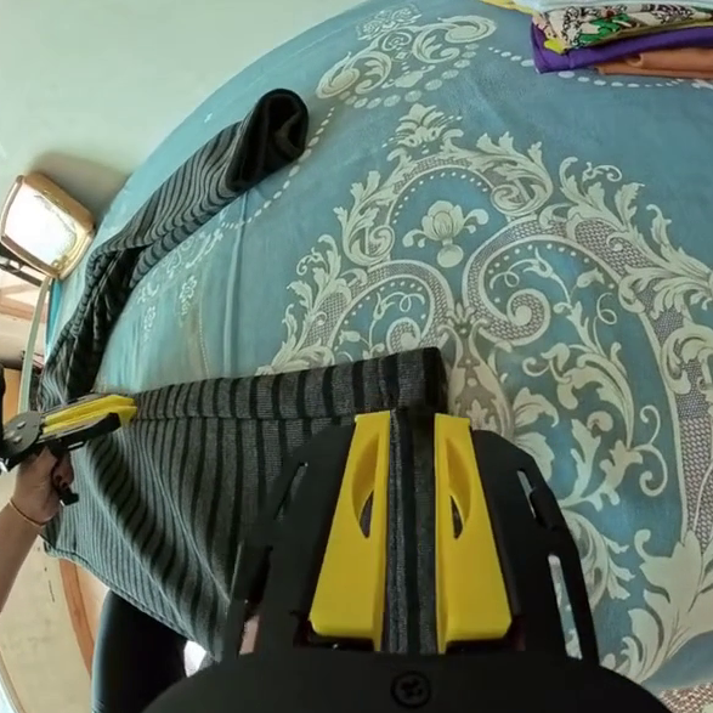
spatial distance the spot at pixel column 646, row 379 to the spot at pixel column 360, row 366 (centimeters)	19
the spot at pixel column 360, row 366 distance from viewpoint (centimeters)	25
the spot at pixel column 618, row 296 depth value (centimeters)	18
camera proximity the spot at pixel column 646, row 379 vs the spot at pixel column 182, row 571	spot at pixel column 646, row 379
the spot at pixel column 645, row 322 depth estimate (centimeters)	17
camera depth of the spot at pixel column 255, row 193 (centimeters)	44
